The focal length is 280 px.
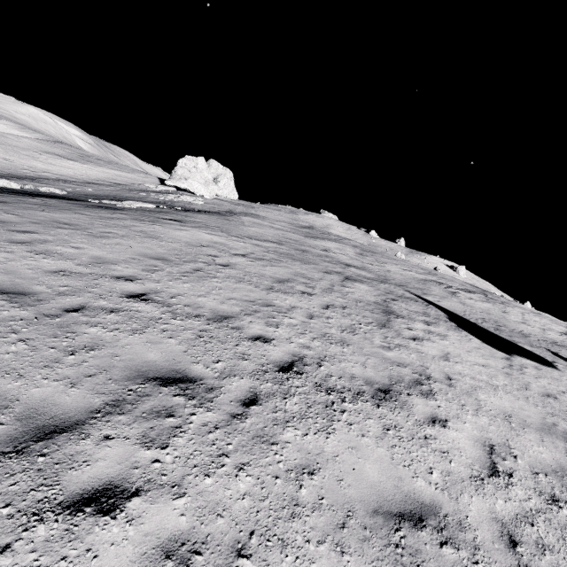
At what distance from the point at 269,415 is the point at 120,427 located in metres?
2.18

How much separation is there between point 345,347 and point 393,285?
36.2 feet

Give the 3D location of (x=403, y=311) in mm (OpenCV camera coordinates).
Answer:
(5214, 1212, 12312)

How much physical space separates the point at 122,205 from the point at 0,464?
1736cm

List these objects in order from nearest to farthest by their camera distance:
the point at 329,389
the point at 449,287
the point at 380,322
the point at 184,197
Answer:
the point at 329,389 < the point at 380,322 < the point at 449,287 < the point at 184,197

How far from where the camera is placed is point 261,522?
3.22m

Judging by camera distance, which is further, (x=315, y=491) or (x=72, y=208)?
(x=72, y=208)

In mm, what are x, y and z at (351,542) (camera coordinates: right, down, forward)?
(790, 3021, 3305)

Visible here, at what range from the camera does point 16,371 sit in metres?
4.08

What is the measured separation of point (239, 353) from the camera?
238 inches

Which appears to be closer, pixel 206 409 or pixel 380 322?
pixel 206 409

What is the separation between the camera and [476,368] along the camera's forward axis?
8.99 m

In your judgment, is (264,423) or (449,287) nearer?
(264,423)

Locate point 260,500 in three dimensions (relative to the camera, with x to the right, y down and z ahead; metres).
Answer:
(-0.28, 2.62, 3.44)

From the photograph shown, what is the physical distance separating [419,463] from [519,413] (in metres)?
4.46

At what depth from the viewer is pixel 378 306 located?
11.9m

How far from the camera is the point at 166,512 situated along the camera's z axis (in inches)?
119

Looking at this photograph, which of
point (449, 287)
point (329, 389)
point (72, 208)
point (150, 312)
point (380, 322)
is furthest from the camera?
point (449, 287)

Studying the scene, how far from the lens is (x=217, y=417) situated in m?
4.37

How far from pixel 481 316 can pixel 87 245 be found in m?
19.4

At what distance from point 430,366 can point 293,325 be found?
409 cm

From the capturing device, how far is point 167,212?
63.7 feet

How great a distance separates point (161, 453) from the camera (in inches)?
142
